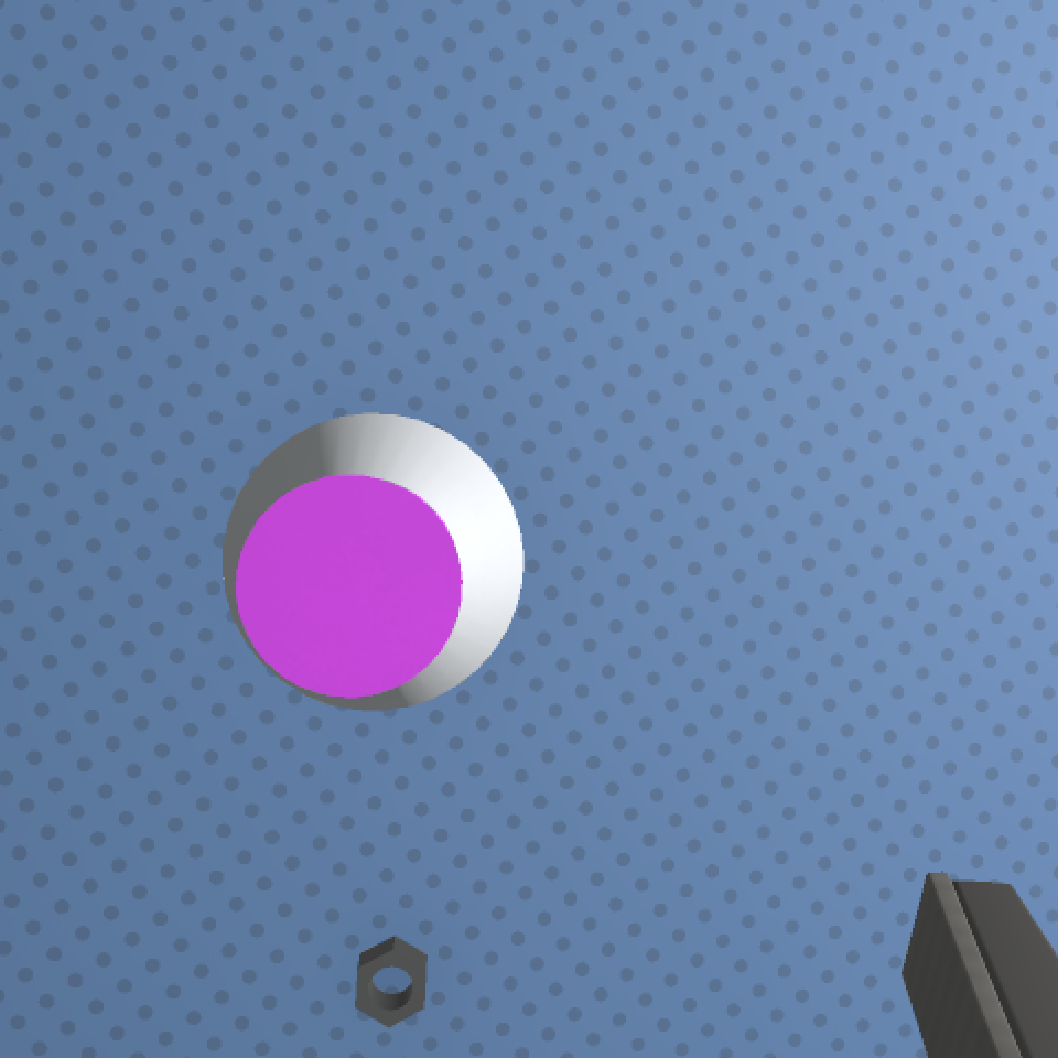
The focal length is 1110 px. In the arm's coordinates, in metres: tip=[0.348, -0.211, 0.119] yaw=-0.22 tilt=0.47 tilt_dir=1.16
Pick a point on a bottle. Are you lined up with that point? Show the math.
Bottle: pixel (373, 563)
Spot straight below the gripper: (437, 693)
Gap right in the picture ~ -0.009 m
Gap up in the picture ~ 0.026 m
Picture right, in the arm's axes = (cos(yaw), sin(yaw)) = (cos(-0.22), sin(-0.22)) = (0.976, -0.218)
Picture up, in the arm's axes = (-sin(yaw), cos(yaw)) = (0.218, 0.976)
Move = gap right * picture right + gap up * picture up = -0.009 * (0.976, -0.218) + 0.026 * (0.218, 0.976) = (-0.003, 0.027) m
New position = tip + move = (0.348, -0.211) + (-0.003, 0.027) = (0.345, -0.184) m
Distance to move = sqrt((-0.003)**2 + 0.027**2) = 0.027 m
Lined up (within 0.02 m)? 0.027 >= 0.02, so no
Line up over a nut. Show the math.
Nut: pixel (384, 1001)
Spot straight below the gripper: (437, 693)
Gap right in the picture ~ -0.012 m
Gap up in the picture ~ -0.109 m
Picture right, in the arm's axes = (cos(yaw), sin(yaw)) = (cos(-0.22), sin(-0.22)) = (0.976, -0.218)
Picture up, in the arm's axes = (-sin(yaw), cos(yaw)) = (0.218, 0.976)
Move = gap right * picture right + gap up * picture up = -0.012 * (0.976, -0.218) + (-0.109) * (0.218, 0.976) = (-0.035, -0.104) m
New position = tip + move = (0.348, -0.211) + (-0.035, -0.104) = (0.313, -0.315) m
Distance to move = sqrt((-0.035)**2 + (-0.104)**2) = 0.110 m
Already lined up (within 0.02 m)? 0.110 >= 0.02, so no
